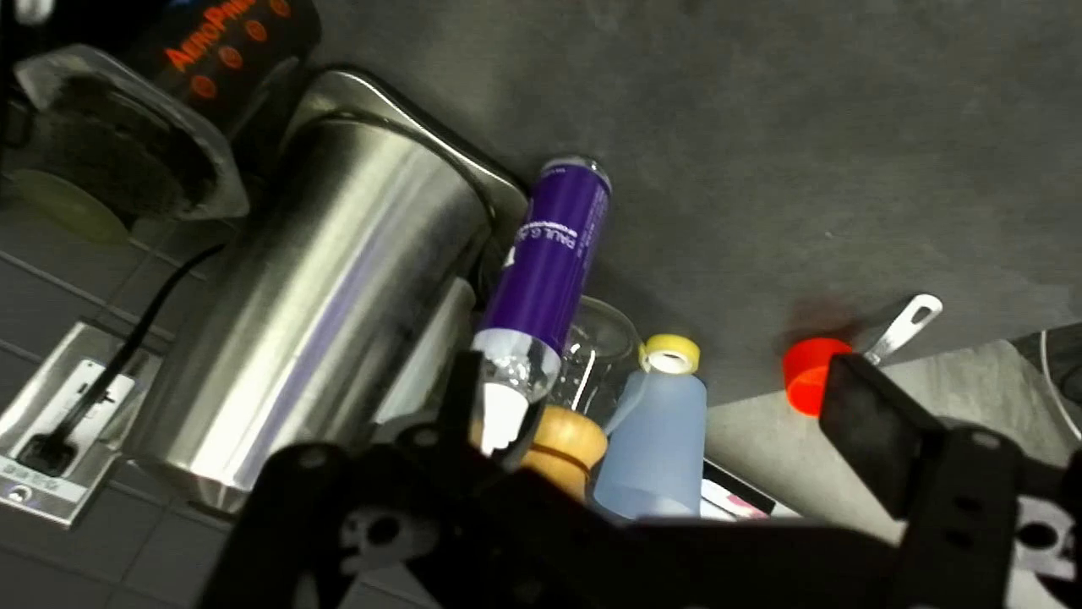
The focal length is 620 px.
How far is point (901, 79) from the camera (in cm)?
28.8
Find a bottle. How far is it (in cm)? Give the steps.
Pixel: (520, 339)
Endpoints: (495, 293), (572, 316)
Apparent size = √((572 - 495)² + (316 - 293)²) = 80 px
Physical size ≈ 4.3 cm
Depth = focal length · physical size / apparent size = 620 · 4.3 / 80 = 33.3 cm
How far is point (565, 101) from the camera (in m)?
0.353
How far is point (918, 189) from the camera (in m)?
0.332
